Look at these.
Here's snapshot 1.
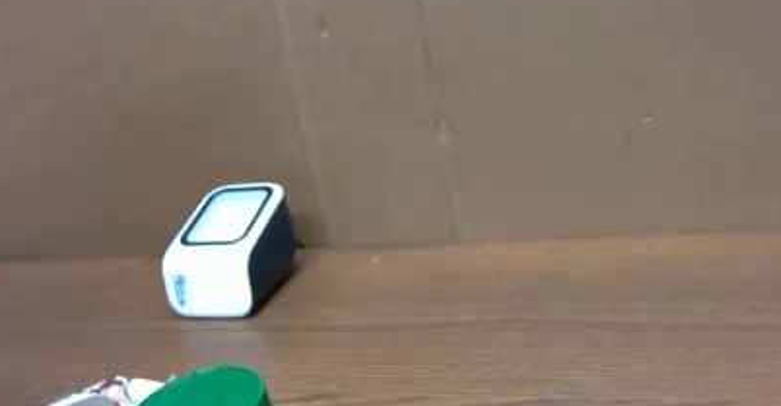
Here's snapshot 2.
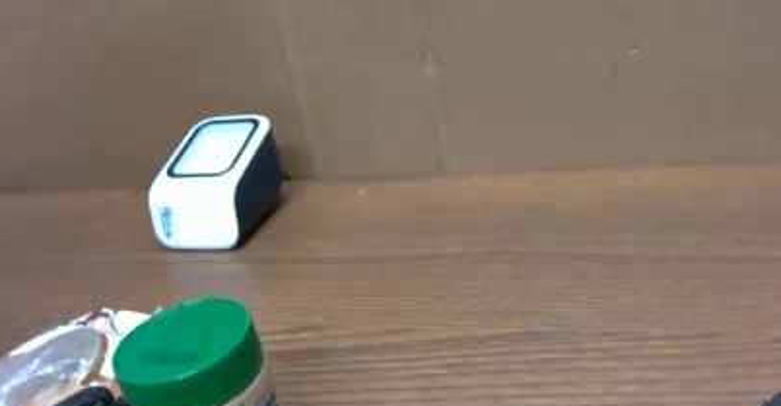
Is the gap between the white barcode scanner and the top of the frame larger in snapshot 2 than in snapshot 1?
no
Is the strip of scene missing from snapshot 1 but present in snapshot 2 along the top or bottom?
bottom
